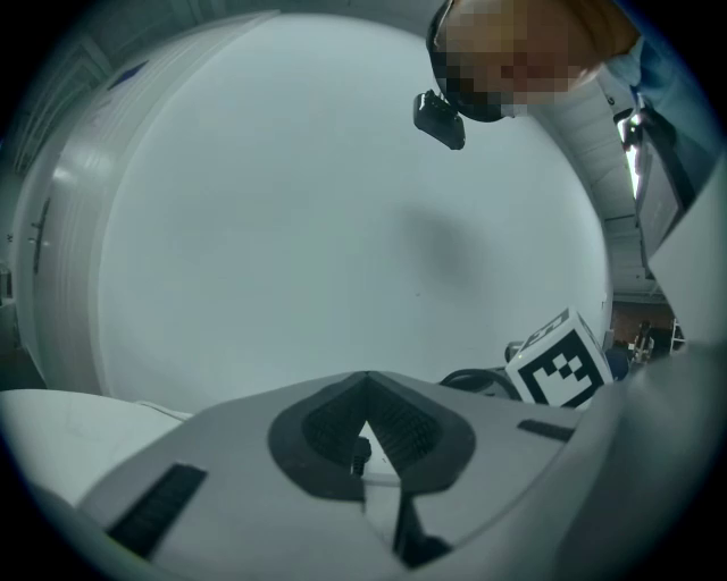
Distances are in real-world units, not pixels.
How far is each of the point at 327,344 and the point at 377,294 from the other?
0.11 meters

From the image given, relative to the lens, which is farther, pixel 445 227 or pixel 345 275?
pixel 445 227

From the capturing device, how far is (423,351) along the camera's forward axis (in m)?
0.28

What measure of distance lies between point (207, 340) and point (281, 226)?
0.686ft

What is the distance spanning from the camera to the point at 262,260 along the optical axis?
0.22 m

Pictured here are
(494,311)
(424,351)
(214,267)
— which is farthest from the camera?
(494,311)

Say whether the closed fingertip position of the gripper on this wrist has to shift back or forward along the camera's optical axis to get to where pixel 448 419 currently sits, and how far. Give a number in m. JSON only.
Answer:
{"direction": "back", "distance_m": 0.059}

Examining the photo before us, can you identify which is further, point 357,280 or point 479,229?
point 479,229

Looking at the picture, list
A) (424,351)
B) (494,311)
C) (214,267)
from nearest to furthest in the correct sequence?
(214,267)
(424,351)
(494,311)

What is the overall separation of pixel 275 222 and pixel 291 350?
7.35 inches

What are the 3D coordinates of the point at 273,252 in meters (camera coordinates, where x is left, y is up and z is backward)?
(0.129, 0.052, -0.223)

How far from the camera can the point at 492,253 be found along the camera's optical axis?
1.037ft

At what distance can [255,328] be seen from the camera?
22.0 centimetres

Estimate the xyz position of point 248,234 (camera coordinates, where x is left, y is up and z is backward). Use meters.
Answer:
(0.167, 0.079, -0.213)

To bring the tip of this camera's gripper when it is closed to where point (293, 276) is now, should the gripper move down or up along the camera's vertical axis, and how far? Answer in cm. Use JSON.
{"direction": "up", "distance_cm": 7.1}

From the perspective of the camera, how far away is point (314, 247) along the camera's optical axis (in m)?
0.24

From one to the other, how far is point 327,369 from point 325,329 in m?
0.06

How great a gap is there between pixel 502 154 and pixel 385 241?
1.589 ft

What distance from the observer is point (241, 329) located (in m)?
0.21

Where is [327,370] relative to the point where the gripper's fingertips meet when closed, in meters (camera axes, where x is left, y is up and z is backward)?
(0.064, -0.072, -0.135)

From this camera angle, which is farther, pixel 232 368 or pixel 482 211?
pixel 482 211

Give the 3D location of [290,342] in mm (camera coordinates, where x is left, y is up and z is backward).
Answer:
(108, -77, -232)

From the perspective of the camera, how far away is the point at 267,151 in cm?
21.0

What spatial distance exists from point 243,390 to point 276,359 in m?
0.09

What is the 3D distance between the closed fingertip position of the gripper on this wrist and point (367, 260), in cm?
17.3

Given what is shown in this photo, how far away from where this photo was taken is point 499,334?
330 millimetres

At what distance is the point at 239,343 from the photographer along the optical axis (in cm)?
21.4
